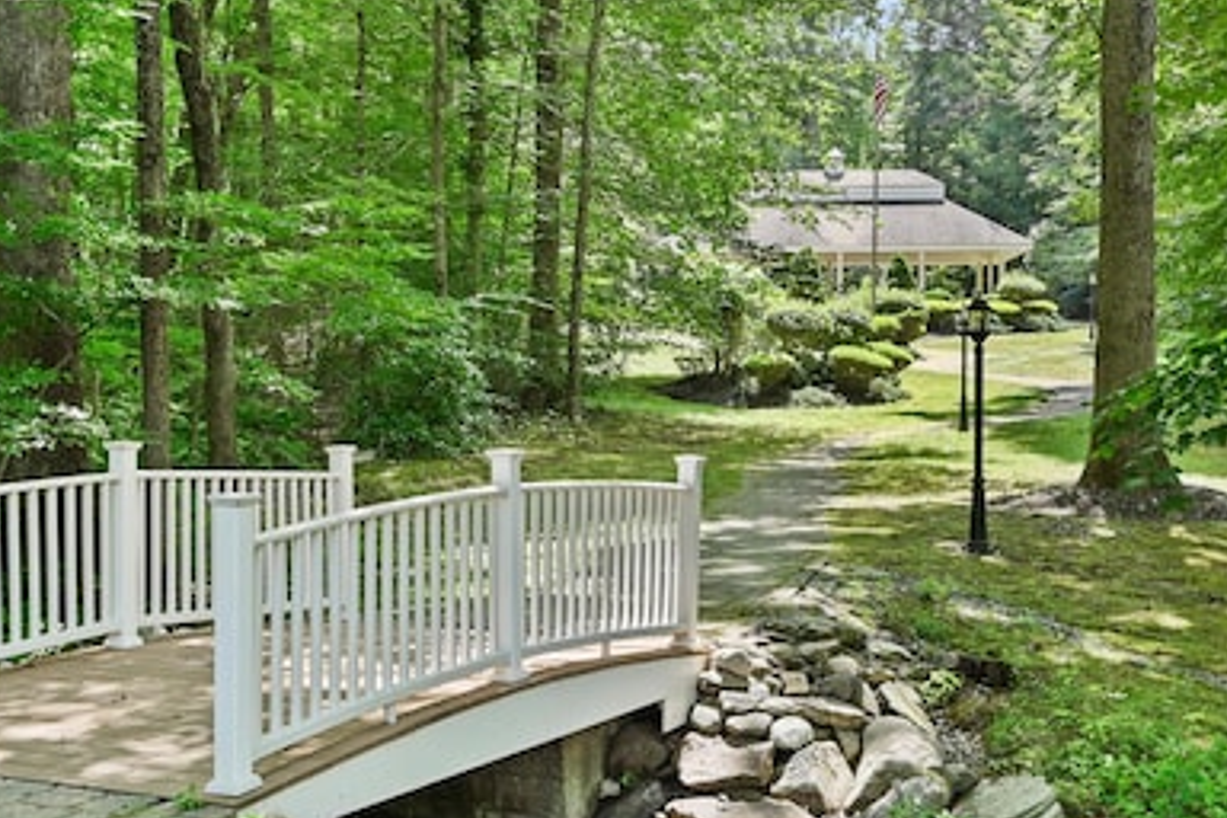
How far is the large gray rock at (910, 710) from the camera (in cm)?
748.6
